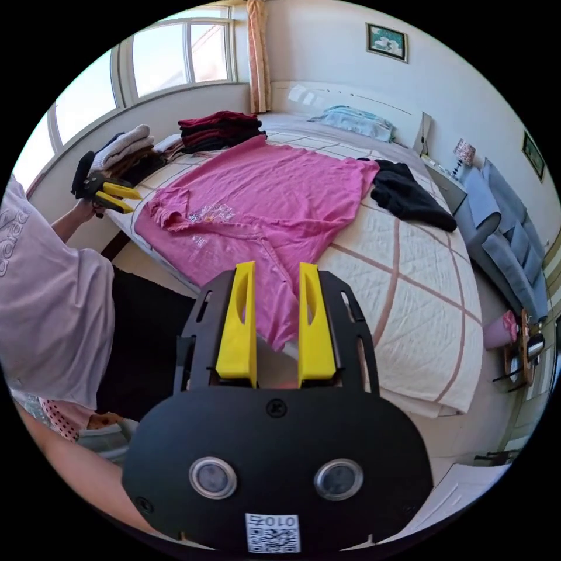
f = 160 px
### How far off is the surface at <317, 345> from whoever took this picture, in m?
0.069 metres

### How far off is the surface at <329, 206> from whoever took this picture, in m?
0.332 metres

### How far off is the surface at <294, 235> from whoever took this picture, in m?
0.285 metres

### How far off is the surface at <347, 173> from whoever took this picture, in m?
0.446 metres

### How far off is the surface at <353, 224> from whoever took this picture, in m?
0.317 metres

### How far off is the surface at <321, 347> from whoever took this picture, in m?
0.068 metres

